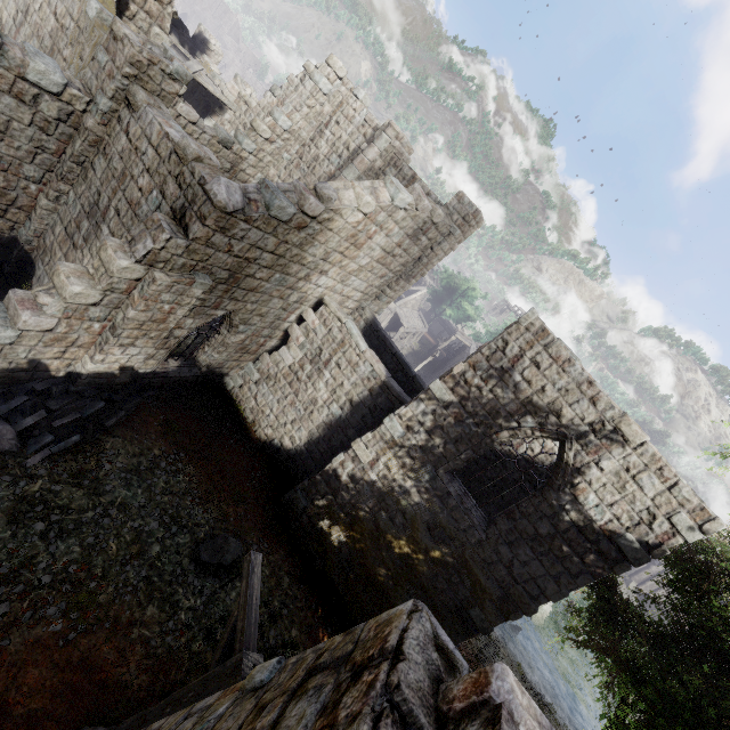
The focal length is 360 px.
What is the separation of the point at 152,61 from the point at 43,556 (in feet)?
37.5

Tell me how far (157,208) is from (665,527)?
13610mm

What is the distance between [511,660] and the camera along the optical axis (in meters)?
18.6

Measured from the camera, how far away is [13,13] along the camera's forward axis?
11.8 metres

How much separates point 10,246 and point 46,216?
5.57 feet

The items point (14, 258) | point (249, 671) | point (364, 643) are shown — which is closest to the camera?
point (364, 643)

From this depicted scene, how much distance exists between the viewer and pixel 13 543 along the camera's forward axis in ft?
23.4

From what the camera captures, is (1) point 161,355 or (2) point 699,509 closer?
(2) point 699,509

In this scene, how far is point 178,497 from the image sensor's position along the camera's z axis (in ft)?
33.4

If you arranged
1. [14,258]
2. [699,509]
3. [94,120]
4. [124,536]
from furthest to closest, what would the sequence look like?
[14,258] > [94,120] > [124,536] > [699,509]

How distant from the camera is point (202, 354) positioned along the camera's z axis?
42.1 ft

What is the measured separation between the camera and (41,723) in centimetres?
594

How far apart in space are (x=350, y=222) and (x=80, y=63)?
857cm

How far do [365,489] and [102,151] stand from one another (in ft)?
38.6

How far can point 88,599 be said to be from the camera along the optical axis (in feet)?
24.2

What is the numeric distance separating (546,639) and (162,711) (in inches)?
1181

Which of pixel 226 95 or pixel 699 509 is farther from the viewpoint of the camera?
pixel 226 95

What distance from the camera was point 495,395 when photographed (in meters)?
9.50

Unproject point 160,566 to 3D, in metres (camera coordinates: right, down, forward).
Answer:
(-4.89, 4.81, 8.72)

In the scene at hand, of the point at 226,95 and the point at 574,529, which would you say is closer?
the point at 574,529

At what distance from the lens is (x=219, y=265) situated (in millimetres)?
9234

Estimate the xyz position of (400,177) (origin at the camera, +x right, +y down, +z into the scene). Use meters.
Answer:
(1.58, -8.24, 16.03)

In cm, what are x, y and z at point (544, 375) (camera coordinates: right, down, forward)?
(445, 27, 903)
